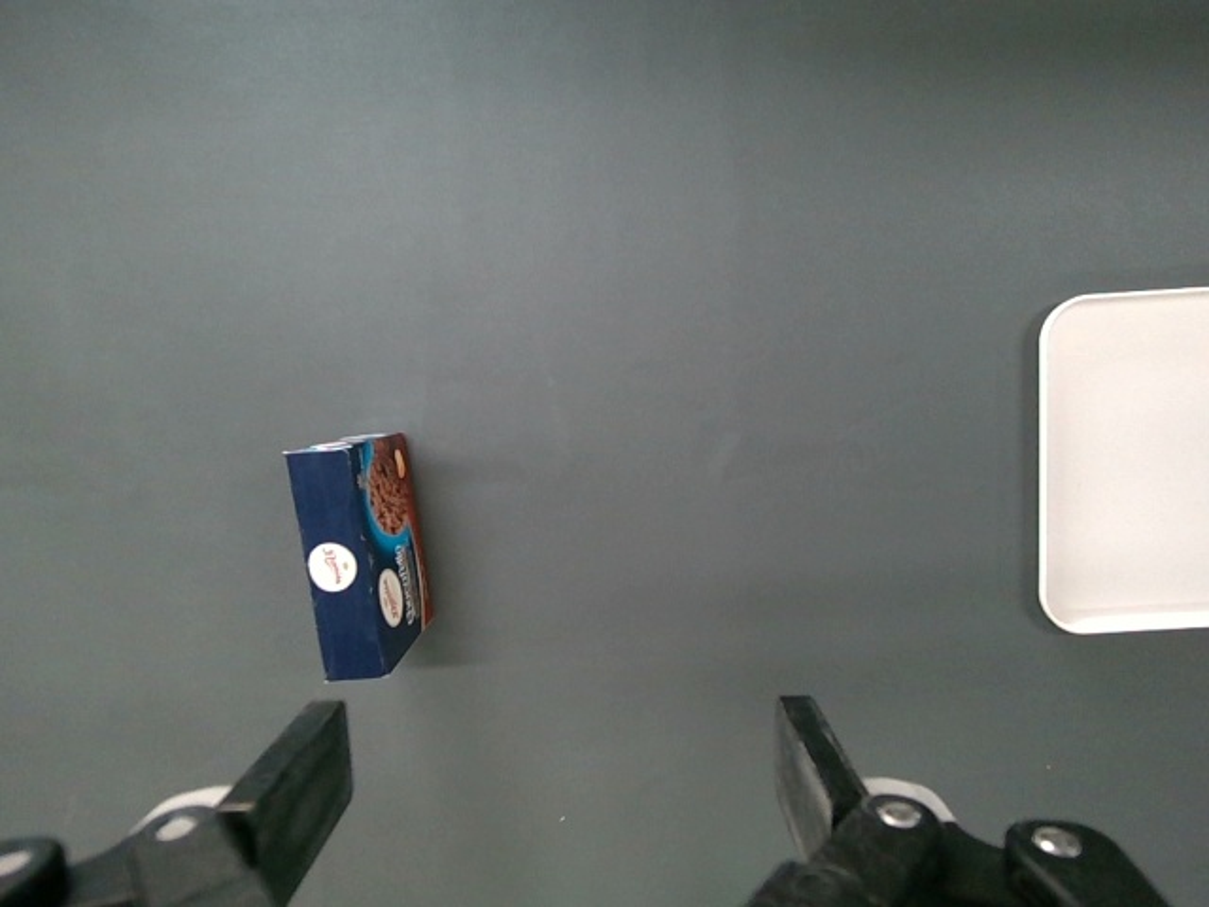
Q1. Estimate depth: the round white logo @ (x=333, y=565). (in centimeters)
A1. About 47cm.

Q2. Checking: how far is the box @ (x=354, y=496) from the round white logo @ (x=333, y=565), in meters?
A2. About 0.05m.

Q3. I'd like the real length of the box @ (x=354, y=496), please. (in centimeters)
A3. About 16cm.

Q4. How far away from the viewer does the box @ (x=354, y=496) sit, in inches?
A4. About 18in.

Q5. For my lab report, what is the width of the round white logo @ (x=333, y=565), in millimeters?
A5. About 31mm.

